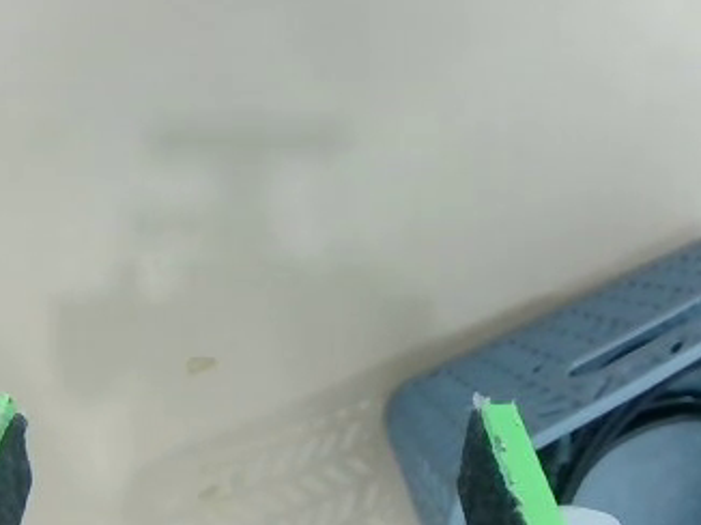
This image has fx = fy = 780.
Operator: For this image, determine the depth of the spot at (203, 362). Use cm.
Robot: Roughly 33.3cm
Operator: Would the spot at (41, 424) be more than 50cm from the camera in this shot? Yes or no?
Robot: No
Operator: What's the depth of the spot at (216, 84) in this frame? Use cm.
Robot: Roughly 32.3cm
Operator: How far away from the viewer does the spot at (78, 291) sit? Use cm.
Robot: Roughly 31.9cm
